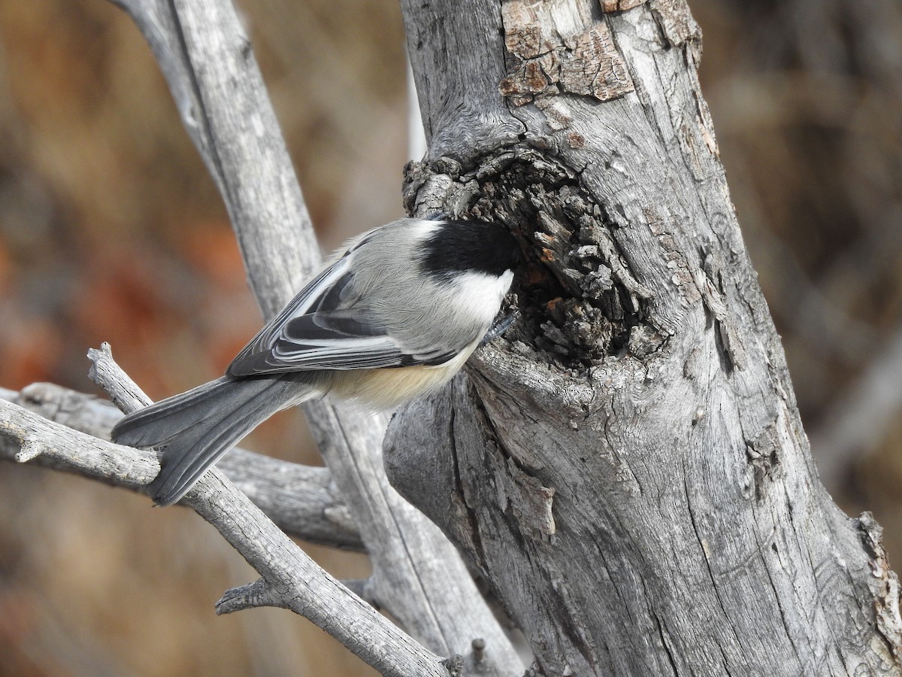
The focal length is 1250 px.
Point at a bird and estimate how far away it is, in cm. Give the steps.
Pixel: (342, 341)
Edges: (118, 442), (515, 240)
Size in pixels = √((515 − 118)² + (442 − 240)²) = 445 px
Real size ≈ 12.1 cm
Distance = focal length × real size / size in pixels = 1250 × 12.1 / 445 = 34.0 cm
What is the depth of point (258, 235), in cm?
41.4
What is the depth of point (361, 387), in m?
0.361
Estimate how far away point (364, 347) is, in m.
0.345
